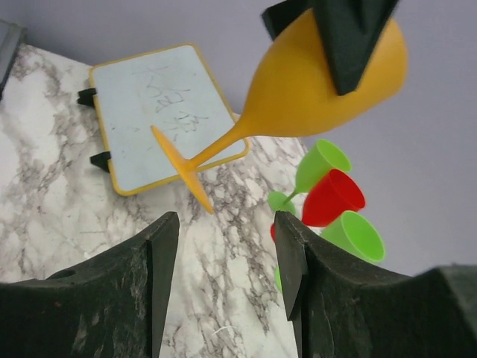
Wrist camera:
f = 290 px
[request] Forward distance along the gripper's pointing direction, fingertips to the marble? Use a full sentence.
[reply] Measured along the approach axis, the fingertips are short of the marble by 12.8 cm.
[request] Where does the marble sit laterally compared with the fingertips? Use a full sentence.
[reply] The TCP must translate sideways to align with the marble, by 22.1 cm to the left.
